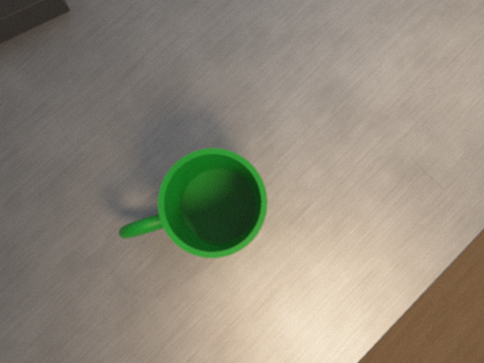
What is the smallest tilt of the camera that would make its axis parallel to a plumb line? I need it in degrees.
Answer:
4 deg
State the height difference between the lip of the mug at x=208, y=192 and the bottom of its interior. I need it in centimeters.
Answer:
9.0 cm
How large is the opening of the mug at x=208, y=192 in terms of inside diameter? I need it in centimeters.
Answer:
6.9 cm
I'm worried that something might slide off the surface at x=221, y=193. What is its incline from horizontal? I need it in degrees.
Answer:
0 deg
